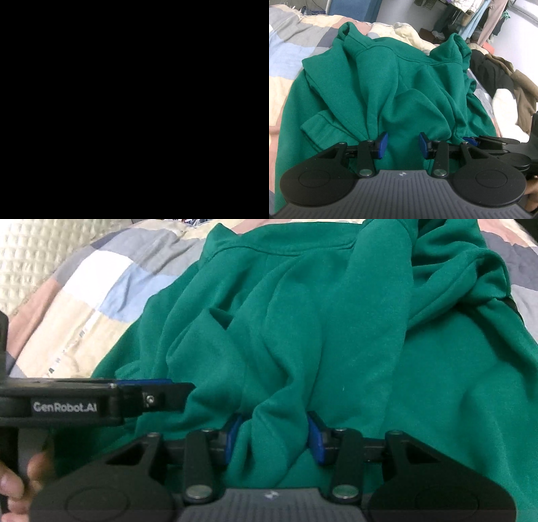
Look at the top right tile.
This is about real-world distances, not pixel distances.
Euclidean the spot at pixel (487,57)–the spot at pixel (486,96) = 38.9 centimetres
lens-to-spot at pixel (321,124) distance = 14.5 centimetres
distance camera to the spot at pixel (491,74) = 56.7 centimetres
distance from the spot at pixel (321,124) to the spot at pixel (348,102) = 5.4 centimetres
